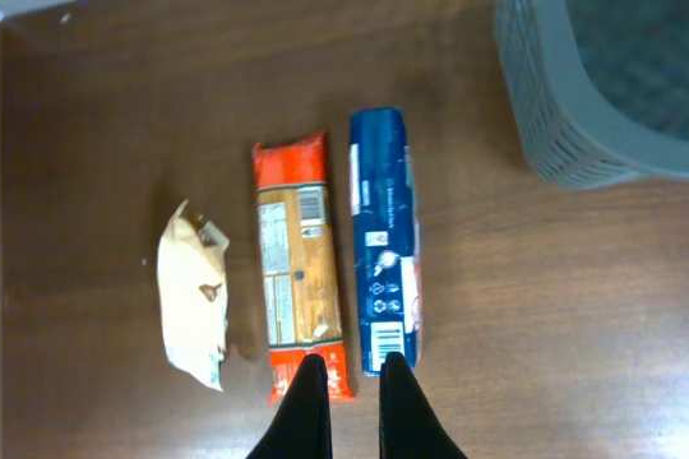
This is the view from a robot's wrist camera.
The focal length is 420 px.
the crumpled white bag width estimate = 74 mm
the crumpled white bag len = 207 mm
